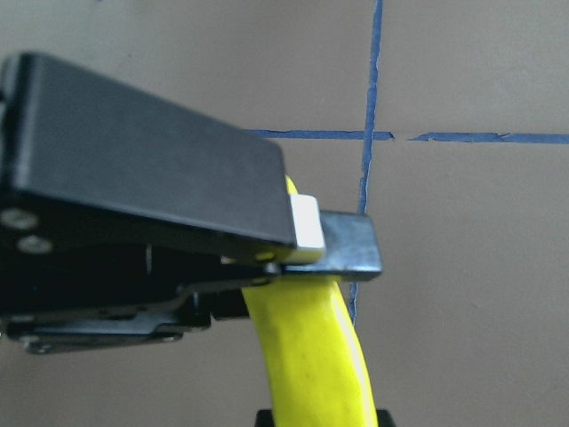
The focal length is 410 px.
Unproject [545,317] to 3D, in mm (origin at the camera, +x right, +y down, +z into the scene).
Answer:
(221, 89, 348)

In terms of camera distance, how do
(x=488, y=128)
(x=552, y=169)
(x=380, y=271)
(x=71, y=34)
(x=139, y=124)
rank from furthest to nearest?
(x=71, y=34)
(x=488, y=128)
(x=552, y=169)
(x=380, y=271)
(x=139, y=124)

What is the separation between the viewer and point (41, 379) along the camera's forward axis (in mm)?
438

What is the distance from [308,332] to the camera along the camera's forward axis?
0.411 ft

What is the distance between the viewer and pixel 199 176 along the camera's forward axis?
87 mm

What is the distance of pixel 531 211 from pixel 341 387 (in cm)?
33.4

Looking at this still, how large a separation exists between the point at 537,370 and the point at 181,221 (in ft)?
1.207

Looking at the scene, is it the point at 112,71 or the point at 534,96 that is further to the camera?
the point at 112,71

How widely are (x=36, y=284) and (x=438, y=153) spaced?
0.387 meters

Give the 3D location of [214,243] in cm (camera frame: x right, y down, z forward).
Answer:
(-1.6, 0.7, 9.0)

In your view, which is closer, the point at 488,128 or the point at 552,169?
the point at 552,169

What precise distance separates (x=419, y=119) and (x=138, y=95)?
0.388 meters

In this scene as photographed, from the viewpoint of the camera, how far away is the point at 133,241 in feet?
0.265

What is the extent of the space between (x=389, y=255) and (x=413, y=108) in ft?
0.522

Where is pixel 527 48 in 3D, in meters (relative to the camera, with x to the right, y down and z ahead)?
(0.249, -0.168, 0.421)

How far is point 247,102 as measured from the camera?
0.480 meters

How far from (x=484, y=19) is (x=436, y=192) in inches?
8.08

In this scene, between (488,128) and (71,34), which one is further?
(71,34)

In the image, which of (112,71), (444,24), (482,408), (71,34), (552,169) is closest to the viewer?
(482,408)

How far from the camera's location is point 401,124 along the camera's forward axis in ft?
1.407

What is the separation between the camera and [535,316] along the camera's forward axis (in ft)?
1.148

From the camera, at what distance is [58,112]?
0.071m

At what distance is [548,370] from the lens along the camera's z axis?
0.336m
